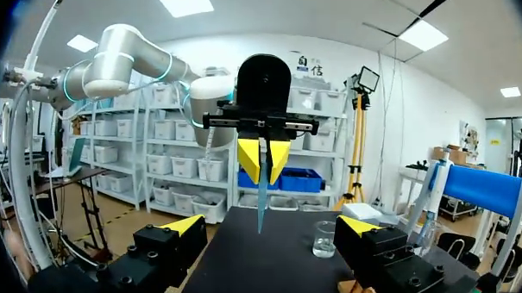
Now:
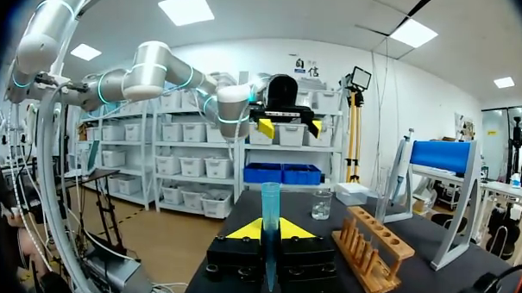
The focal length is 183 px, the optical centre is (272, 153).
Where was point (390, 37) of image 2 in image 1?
[399, 38]
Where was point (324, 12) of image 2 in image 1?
[332, 8]
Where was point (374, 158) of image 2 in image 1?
[378, 166]
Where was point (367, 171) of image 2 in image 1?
[370, 178]
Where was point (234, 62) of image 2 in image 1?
[233, 57]
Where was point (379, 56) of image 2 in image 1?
[386, 58]
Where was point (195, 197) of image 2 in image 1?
[186, 200]
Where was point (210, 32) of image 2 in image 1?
[209, 24]
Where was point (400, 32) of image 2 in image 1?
[410, 33]
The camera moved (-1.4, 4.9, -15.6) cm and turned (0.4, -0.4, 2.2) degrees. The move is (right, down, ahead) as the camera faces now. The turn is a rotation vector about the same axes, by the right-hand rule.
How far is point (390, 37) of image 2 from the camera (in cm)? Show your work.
Same point in image 1: (399, 38)
Lens distortion: too large to triangulate
Depth by eye ≈ 183.6 cm
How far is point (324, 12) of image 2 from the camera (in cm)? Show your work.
Same point in image 1: (332, 8)
Lens distortion: too large to triangulate
Depth by eye ≈ 168.5 cm
